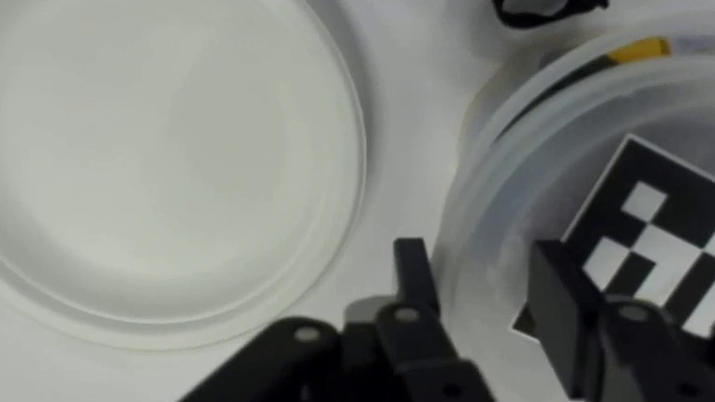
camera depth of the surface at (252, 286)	24.4 cm
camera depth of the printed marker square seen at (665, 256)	17.1 cm
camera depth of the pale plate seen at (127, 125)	22.5 cm
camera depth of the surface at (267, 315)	24.5 cm
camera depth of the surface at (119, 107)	22.3 cm
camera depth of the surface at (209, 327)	24.8 cm
